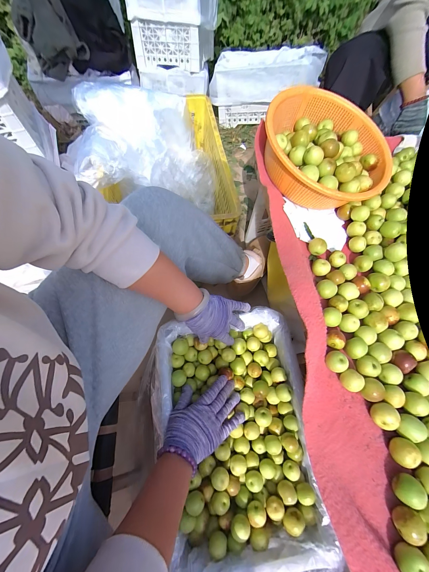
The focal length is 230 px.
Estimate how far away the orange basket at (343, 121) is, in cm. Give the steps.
Edge pixels: (264, 150), (390, 151)
Real size ≈ 26.2 cm
Size in the image = sqrt((390 - 264)^2 + (151 - 150)^2) = 126 px
Depth = focal length * real size / size in the image = 230 * 26.2 / 126 = 47.8 cm
